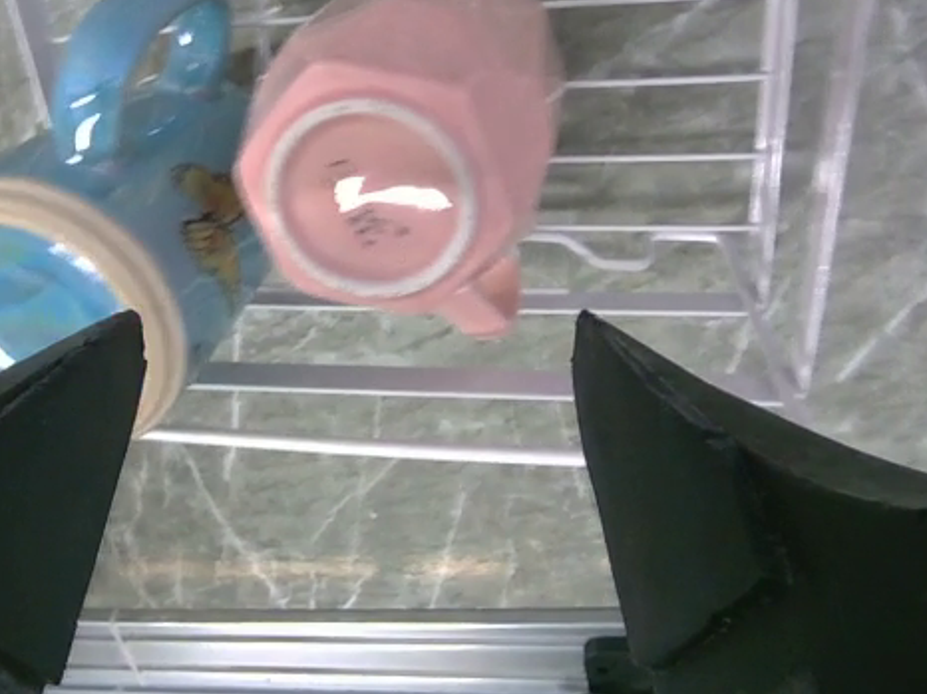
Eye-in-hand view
How far must the jaws travel forward to reach the level of the pink cup in centimetres? Tell me briefly.
Looks like 4.0 cm.
distance left right from fingers to the pink cup in centimetres? Tell me briefly.
Maybe 0.8 cm right.
